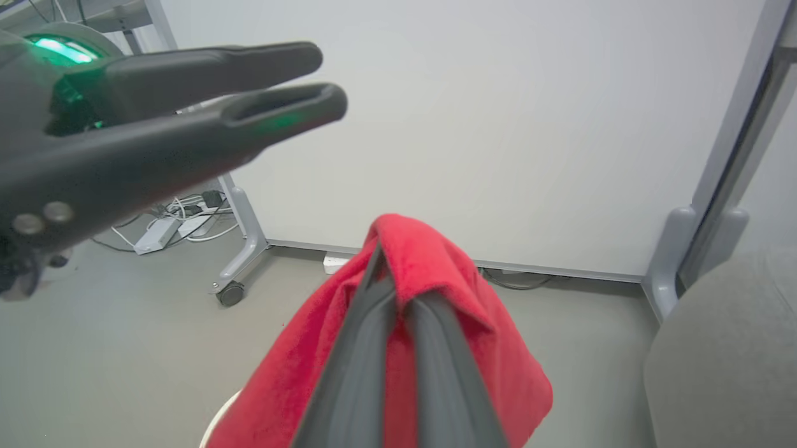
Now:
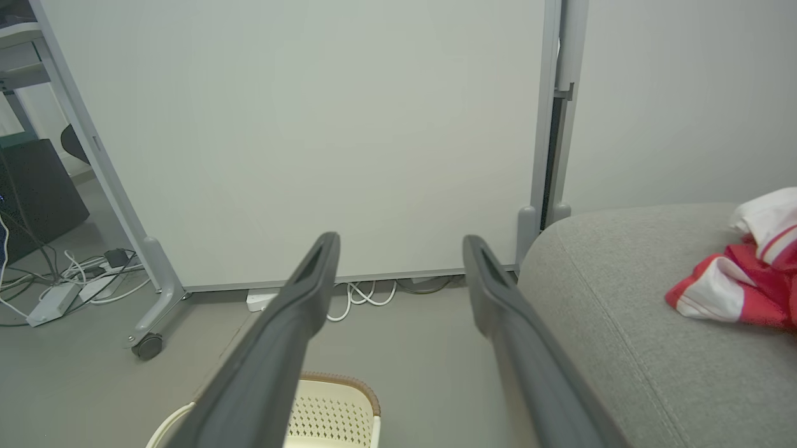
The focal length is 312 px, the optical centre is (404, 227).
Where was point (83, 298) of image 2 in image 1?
[181, 233]
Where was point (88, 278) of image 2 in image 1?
[187, 215]
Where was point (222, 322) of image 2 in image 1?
[298, 281]
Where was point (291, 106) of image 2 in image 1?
[392, 50]
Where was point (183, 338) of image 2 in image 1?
[261, 291]
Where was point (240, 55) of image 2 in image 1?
out of view
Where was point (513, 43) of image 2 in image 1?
out of view
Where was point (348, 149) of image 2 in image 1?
[455, 109]
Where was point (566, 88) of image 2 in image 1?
[794, 42]
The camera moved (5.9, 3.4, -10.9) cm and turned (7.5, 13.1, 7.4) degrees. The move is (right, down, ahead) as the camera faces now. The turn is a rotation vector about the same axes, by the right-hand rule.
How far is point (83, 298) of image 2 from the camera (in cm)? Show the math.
Match in image 1: (181, 233)
Lens distortion: too large to triangulate
Depth by eye ≈ 97.8 cm
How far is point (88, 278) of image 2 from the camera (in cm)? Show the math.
Match in image 1: (187, 215)
Lens distortion: too large to triangulate
Depth by eye ≈ 106.4 cm
